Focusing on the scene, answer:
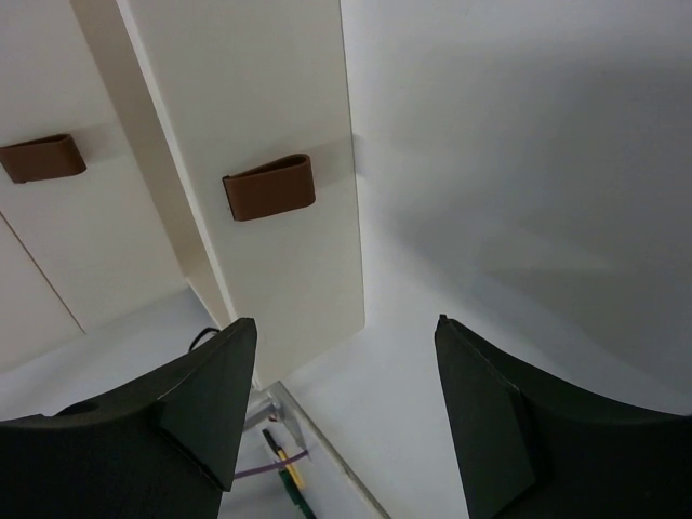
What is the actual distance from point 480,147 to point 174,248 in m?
0.24

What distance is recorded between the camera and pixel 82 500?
2.21 inches

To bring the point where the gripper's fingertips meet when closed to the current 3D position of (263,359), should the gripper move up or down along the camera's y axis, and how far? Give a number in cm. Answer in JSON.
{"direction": "down", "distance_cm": 3.0}

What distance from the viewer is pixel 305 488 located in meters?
0.85

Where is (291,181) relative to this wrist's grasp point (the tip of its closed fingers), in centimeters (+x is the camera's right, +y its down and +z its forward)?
(-2.3, -5.6, 2.6)

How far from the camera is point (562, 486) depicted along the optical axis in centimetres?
6.2

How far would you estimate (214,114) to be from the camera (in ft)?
0.50

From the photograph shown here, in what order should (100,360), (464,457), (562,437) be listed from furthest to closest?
(100,360) → (464,457) → (562,437)

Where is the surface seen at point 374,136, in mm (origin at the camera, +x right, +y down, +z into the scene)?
(9, -53, 177)

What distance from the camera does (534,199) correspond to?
125 millimetres

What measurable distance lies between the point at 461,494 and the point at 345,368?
0.403 ft

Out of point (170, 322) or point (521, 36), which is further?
point (170, 322)

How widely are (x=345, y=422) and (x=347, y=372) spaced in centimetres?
9.9

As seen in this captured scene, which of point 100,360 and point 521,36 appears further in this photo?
point 100,360

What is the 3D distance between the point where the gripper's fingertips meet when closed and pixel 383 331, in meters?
0.11

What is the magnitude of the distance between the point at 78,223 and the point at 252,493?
119.7 cm

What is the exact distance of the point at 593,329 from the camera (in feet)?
0.42

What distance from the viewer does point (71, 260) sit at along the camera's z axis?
0.27 m

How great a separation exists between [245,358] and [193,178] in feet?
0.24

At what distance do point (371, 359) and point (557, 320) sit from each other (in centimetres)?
16.6

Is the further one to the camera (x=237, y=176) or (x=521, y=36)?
(x=237, y=176)

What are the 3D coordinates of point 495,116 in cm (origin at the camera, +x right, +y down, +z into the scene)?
(4.2, -4.4, 12.4)

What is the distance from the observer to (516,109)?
0.12 metres

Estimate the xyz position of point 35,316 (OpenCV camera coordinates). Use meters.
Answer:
(-0.204, 0.033, 0.269)

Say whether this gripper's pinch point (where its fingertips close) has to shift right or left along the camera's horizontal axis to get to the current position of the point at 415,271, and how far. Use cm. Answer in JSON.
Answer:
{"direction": "right", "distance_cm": 3.1}

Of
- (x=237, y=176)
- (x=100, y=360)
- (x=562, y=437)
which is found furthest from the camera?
(x=100, y=360)

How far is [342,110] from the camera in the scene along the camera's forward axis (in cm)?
18.2
